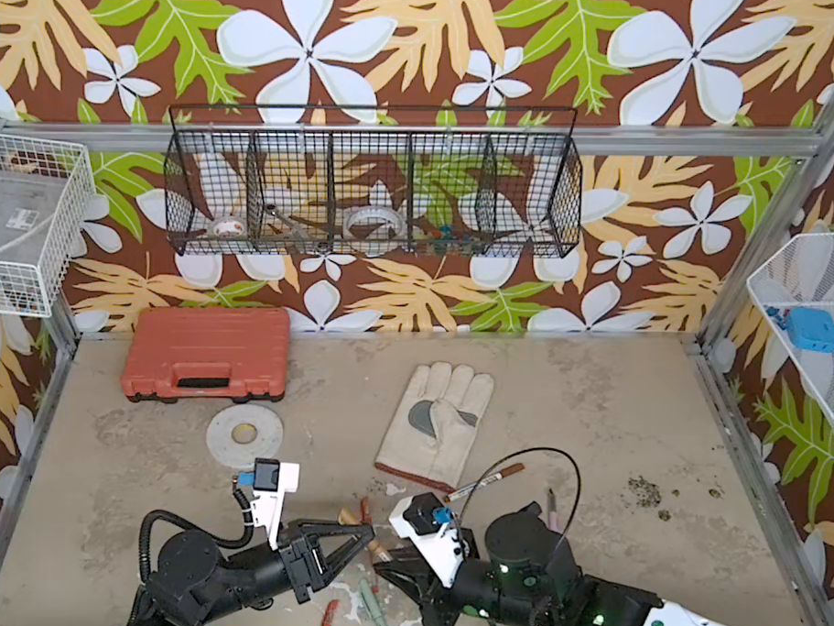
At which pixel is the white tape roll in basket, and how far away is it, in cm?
(373, 225), 110.3 cm
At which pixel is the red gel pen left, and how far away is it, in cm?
(332, 609), 90.6 cm
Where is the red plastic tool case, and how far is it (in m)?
(222, 354), 1.163 m
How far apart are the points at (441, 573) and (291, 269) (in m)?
0.662
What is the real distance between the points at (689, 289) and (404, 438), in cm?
58.4
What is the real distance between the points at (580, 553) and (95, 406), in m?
0.811
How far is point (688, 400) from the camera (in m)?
1.151
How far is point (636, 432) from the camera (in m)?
1.101
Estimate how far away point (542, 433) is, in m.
1.094
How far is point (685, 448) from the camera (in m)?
1.073
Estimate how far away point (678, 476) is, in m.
1.045
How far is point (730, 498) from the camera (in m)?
1.025
